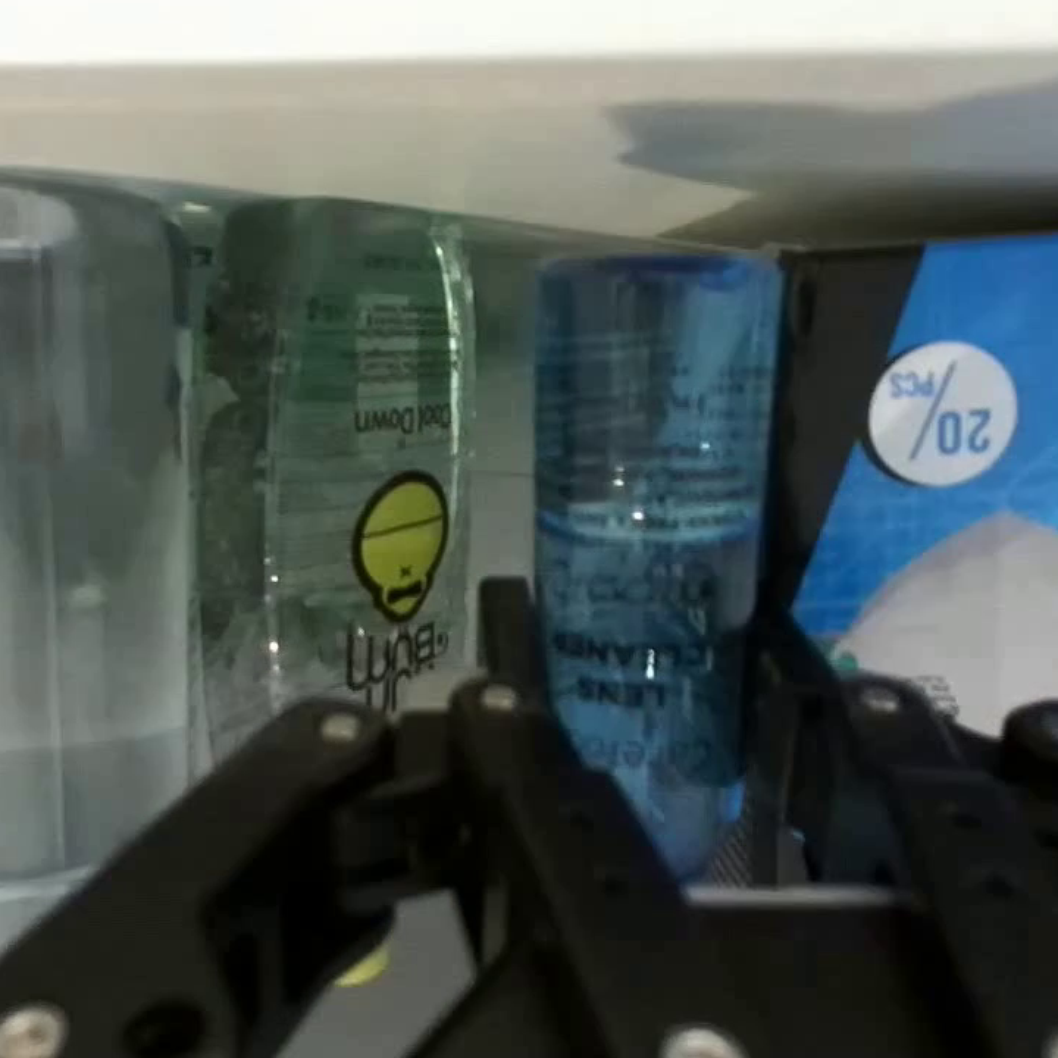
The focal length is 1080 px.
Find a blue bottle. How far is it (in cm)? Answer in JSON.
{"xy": [656, 325], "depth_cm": 13.5}
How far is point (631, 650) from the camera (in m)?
0.144
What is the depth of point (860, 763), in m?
0.110
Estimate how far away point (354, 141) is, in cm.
14.1
